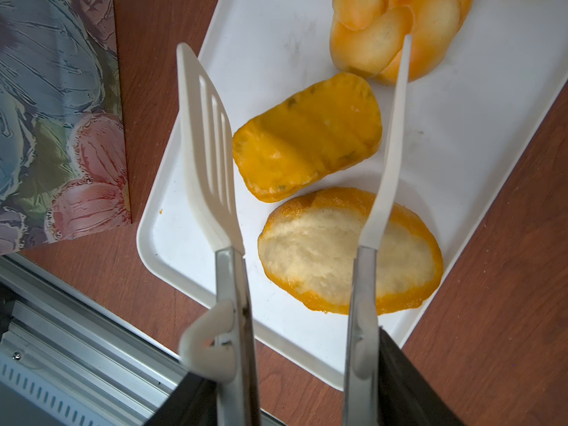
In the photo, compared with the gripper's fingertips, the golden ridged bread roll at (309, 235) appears higher.
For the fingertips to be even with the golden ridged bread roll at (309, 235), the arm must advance 8 centimeters.
